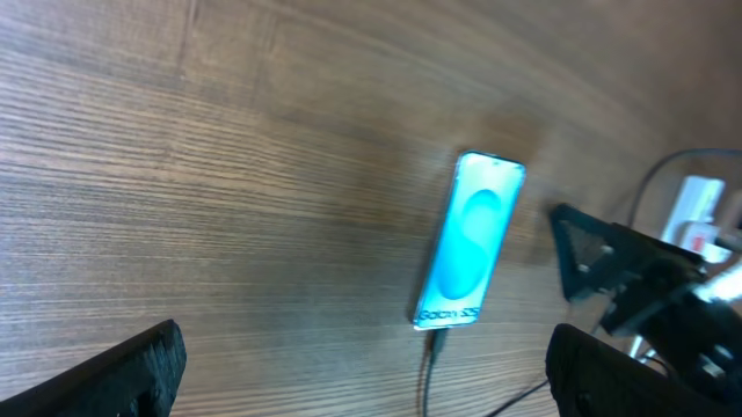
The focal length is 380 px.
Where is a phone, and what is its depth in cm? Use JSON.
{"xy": [490, 175], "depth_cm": 28.3}
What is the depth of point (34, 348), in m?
0.178
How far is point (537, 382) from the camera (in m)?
0.440
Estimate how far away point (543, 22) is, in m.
0.277
